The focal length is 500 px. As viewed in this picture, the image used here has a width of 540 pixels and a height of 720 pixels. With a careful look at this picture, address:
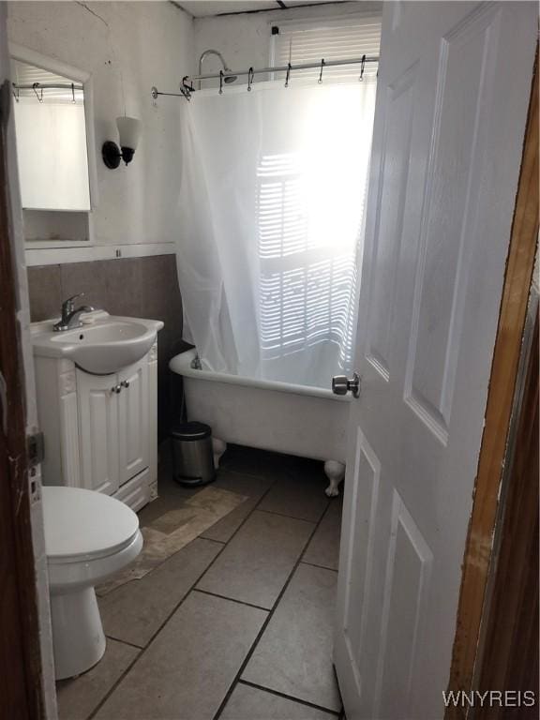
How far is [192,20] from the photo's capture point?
295 centimetres

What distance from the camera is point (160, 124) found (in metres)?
2.78

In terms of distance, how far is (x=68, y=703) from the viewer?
4.78 ft

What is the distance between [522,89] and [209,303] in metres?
2.29

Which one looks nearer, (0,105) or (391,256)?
(0,105)

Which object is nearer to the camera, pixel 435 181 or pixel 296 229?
pixel 435 181

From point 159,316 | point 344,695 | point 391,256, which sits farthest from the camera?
point 159,316

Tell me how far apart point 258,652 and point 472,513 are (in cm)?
131

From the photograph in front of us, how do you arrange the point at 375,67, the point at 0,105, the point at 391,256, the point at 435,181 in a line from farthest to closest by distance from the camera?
the point at 375,67, the point at 391,256, the point at 435,181, the point at 0,105

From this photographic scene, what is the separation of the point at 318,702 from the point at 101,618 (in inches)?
32.0

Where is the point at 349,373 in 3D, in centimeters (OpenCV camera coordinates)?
(42, 7, 262)

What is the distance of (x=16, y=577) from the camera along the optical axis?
0.76 meters

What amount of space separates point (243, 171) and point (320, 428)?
1382 mm

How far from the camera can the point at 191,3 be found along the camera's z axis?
2.74 meters

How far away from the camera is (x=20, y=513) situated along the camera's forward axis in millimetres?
753

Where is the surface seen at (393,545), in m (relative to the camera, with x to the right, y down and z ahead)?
(0.25, 0.38, 1.02)

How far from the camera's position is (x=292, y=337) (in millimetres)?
2707

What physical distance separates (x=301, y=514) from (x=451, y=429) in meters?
1.88

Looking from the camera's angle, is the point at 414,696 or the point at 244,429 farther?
the point at 244,429

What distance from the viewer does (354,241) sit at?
2.45m

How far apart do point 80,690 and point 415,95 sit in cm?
181

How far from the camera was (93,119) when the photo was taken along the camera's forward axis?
2273 mm

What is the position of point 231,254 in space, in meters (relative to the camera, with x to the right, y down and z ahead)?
(-0.21, -0.57, 2.67)
